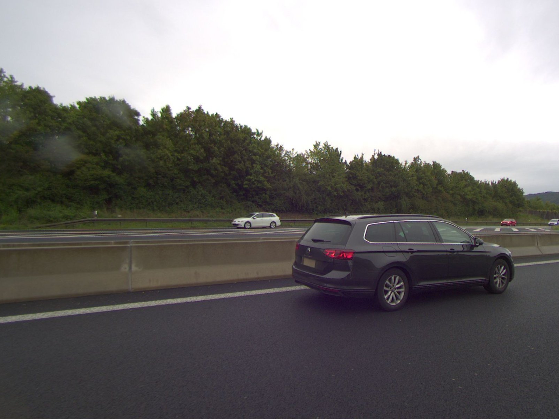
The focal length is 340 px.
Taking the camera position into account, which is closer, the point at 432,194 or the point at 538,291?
the point at 538,291

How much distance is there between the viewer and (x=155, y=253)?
670 centimetres

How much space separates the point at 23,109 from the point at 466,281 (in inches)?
1504

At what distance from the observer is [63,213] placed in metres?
30.3

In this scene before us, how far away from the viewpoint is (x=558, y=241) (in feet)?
44.1

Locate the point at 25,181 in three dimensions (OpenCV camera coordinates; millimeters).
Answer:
(-20957, -2205, 30061)

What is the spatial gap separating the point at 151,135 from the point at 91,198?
11.6 metres

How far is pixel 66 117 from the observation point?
34.0 meters

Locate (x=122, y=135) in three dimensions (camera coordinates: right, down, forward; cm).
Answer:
(-1523, -693, 3466)

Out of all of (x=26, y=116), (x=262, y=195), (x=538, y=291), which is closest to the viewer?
(x=538, y=291)

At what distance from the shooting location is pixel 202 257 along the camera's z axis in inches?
280

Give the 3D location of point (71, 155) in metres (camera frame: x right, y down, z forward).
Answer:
(-18.37, -4.62, 32.01)

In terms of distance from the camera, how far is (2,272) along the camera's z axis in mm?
5709

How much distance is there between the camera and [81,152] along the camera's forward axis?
108 feet

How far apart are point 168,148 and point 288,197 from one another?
15736 mm

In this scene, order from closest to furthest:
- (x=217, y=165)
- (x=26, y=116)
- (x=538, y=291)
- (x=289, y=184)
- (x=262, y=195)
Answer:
(x=538, y=291), (x=26, y=116), (x=217, y=165), (x=262, y=195), (x=289, y=184)

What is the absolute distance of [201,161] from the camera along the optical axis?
39.3m

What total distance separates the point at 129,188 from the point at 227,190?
10798 mm

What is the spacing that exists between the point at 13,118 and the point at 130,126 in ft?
31.5

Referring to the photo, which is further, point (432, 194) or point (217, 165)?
point (432, 194)

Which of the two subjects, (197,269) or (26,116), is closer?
(197,269)

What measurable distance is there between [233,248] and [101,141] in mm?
32222

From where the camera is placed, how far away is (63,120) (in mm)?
33166
